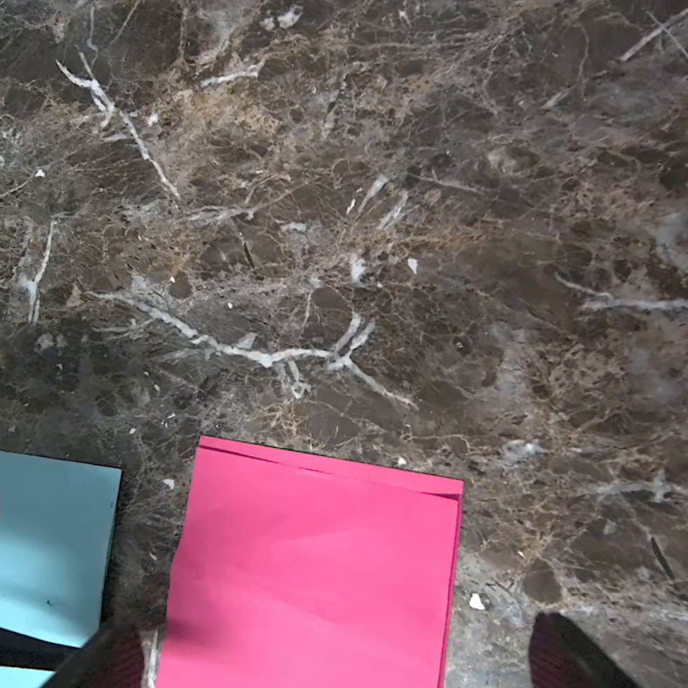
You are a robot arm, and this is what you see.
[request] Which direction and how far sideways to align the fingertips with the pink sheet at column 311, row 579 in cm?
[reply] left by 1.1 centimeters
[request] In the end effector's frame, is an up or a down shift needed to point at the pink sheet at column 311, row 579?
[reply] down
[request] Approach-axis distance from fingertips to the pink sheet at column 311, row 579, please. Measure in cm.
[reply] approximately 10.9 centimeters
